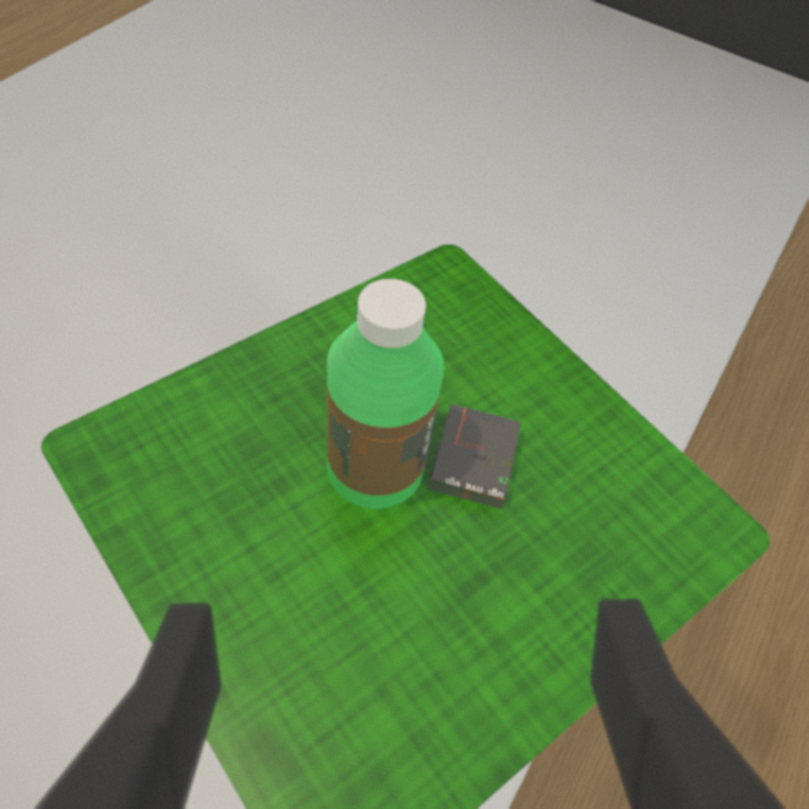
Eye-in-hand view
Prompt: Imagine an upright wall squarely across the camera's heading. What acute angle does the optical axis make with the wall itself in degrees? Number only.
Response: 36

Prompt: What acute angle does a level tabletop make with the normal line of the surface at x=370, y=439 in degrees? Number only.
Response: 0

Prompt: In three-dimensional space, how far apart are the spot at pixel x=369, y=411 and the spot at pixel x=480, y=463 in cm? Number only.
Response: 11

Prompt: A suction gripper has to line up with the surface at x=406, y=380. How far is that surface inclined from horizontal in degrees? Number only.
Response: 60

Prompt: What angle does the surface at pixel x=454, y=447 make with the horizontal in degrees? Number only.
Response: 0

